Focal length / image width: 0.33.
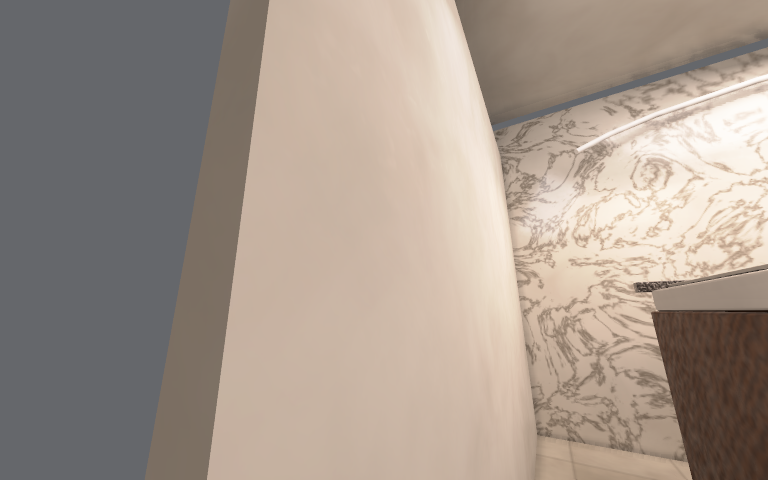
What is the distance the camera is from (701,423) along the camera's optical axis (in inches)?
37.43

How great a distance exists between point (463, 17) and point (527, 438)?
2186 mm

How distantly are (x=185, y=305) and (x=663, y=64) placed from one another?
286.2 centimetres

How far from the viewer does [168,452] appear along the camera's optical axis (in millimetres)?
152

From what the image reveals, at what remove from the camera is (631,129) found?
1850 mm

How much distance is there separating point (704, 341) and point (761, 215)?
1.29 meters

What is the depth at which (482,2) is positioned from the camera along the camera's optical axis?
145.1 cm

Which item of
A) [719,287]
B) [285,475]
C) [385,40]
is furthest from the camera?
[719,287]

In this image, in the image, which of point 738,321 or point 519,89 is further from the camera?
point 519,89

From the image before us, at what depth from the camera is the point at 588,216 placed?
186.4cm

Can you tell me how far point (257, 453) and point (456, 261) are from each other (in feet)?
1.63

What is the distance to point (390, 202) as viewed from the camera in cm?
34.8

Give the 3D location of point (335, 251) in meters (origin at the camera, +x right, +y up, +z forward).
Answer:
(-0.042, -0.010, 0.240)

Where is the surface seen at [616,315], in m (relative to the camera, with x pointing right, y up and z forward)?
(1.429, -0.464, 1.682)

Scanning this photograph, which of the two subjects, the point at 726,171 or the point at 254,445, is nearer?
the point at 254,445

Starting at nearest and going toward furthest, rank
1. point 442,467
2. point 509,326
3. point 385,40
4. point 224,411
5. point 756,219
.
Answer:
1. point 224,411
2. point 442,467
3. point 385,40
4. point 509,326
5. point 756,219

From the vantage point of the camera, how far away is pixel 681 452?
1.44 meters

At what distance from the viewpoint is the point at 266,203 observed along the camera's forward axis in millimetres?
184

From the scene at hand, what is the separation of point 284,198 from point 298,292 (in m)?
0.07

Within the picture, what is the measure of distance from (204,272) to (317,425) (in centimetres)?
13.2

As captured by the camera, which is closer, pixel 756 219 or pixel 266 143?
pixel 266 143

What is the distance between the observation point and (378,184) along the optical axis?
0.33 metres

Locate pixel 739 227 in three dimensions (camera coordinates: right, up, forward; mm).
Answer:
(1957, 69, 1507)
